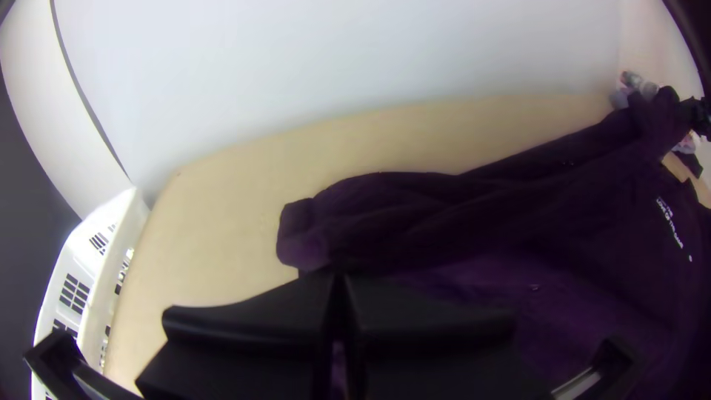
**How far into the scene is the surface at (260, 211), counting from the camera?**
about 256mm

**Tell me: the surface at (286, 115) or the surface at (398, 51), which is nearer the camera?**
the surface at (398, 51)

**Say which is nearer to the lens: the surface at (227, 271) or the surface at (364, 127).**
the surface at (227, 271)

